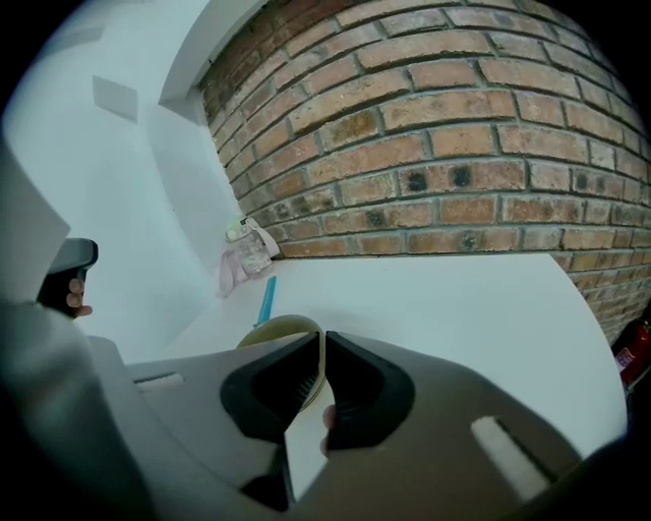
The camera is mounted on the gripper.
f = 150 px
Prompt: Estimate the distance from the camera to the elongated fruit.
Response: no elongated fruit in this image

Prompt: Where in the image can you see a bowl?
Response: (272, 329)

